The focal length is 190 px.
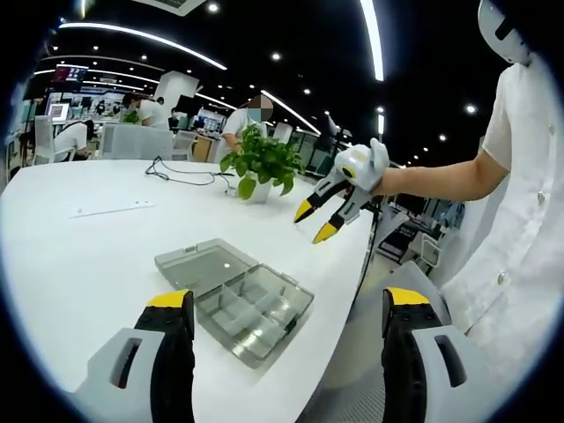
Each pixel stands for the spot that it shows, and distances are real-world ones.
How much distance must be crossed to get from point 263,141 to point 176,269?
23.78 inches

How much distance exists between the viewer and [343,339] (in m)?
0.272

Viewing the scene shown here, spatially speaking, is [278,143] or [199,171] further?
[199,171]

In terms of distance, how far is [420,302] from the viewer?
75 mm

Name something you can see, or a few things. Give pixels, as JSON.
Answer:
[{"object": "box", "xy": [238, 295]}]

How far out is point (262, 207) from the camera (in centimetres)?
76.2

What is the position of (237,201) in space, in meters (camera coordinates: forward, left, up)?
(0.728, 0.195, 0.037)

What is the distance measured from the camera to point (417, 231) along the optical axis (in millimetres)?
2358

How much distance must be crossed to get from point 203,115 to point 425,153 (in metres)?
6.907

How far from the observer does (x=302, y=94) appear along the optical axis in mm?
4144

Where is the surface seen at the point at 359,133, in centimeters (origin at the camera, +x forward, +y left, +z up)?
(487.6, -218.3, 228.3)

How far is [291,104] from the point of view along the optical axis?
477.6 centimetres

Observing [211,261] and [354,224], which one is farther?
[354,224]

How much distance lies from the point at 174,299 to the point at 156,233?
1.171 feet

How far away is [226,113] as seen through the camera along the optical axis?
5.188 metres

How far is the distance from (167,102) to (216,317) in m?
5.740

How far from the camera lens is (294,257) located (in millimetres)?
481

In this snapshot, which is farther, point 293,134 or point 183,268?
point 293,134
